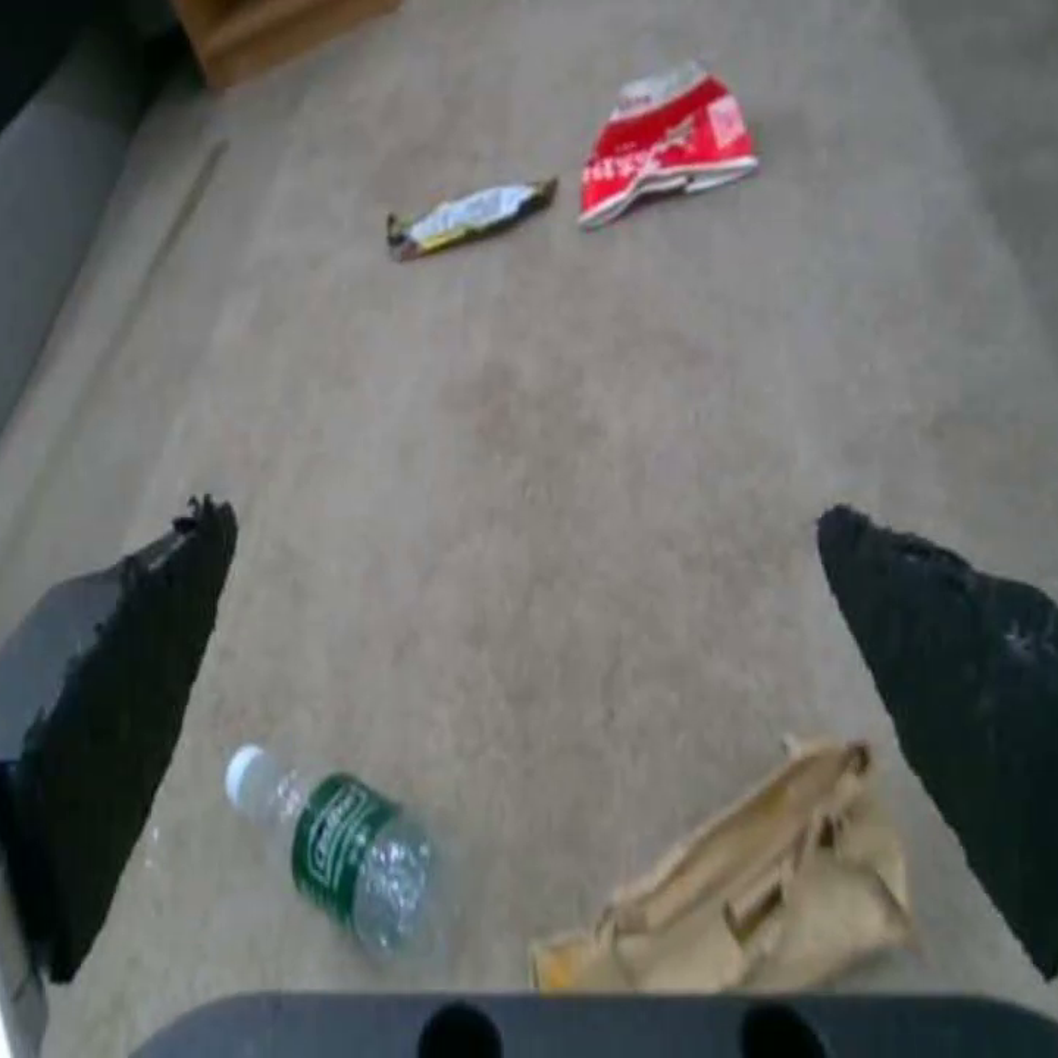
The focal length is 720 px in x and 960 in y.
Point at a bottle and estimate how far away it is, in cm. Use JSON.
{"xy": [363, 861], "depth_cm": 37.5}
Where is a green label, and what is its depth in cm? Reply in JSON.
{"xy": [344, 817], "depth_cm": 39.3}
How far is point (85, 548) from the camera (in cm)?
74.3
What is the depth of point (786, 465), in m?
0.48
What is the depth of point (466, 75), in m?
1.02
